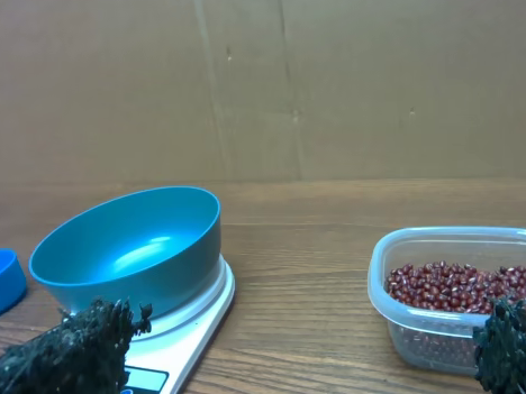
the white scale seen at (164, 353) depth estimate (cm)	30
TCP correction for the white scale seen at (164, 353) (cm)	12 to the left, 18 down
